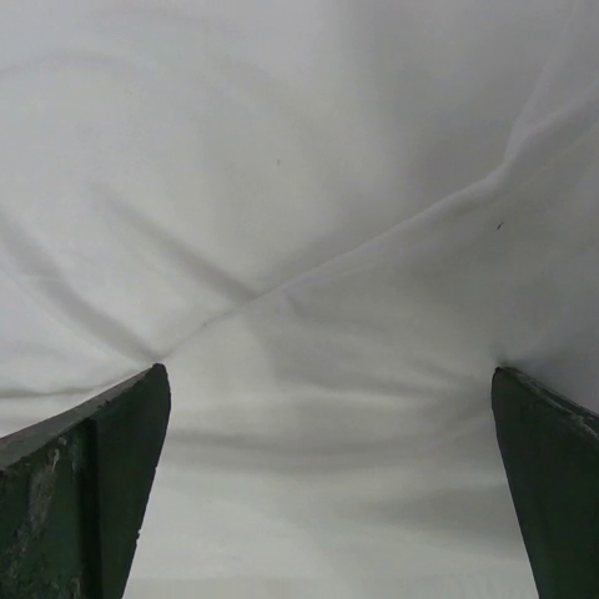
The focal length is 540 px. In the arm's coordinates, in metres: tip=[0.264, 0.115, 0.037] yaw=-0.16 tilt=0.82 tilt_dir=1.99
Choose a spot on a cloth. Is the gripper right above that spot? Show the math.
Cloth: pixel (327, 399)
Where the gripper would land: (371, 354)
Error right in the image ~ -0.016 m
Error up in the image ~ -0.020 m
Image right, in the arm's axes = (cos(yaw), sin(yaw)) = (cos(-0.16), sin(-0.16)) = (0.987, -0.159)
Image up, in the arm's axes = (-sin(yaw), cos(yaw)) = (0.159, 0.987)
Move = error right * image right + error up * image up = -0.016 * (0.987, -0.159) + (-0.020) * (0.159, 0.987) = (-0.019, -0.017) m
Goal = tip + move = (0.264, 0.115) + (-0.019, -0.017) = (0.245, 0.098) m
Length of the move = sqrt((-0.019)**2 + (-0.017)**2) = 0.025 m
Lined up (within 0.02 m)? 0.025 >= 0.02, so no
